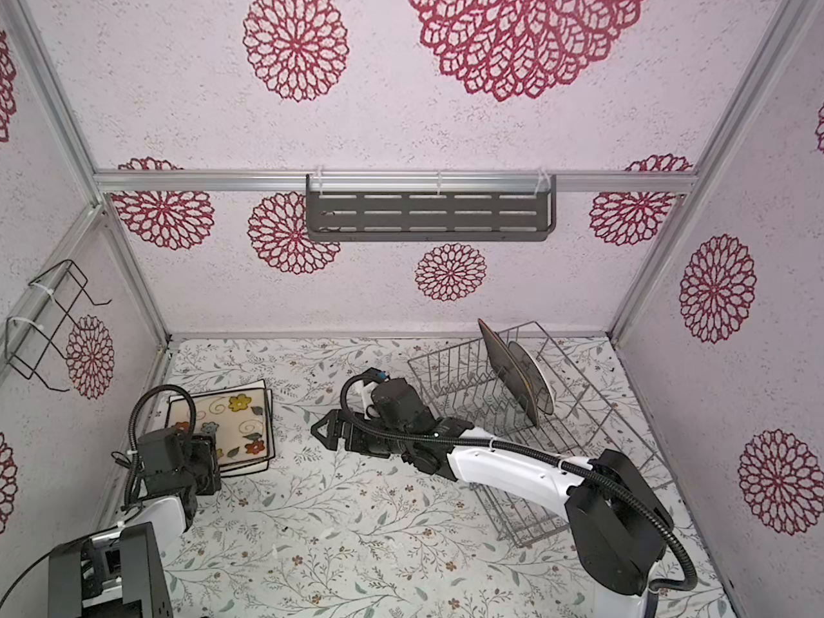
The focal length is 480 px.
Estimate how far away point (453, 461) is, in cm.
63.2
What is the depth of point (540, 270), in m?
1.142
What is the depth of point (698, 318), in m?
0.996
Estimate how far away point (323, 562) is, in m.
0.873
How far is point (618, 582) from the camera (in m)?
0.504
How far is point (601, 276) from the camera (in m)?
1.152
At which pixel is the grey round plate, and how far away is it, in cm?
(535, 376), 93.5 cm
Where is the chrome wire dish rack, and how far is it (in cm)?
(515, 383), 106.2 cm
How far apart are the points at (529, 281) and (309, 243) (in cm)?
53.5
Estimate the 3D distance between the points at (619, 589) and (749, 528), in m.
0.549
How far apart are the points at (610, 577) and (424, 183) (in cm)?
75.2
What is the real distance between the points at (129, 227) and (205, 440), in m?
0.527
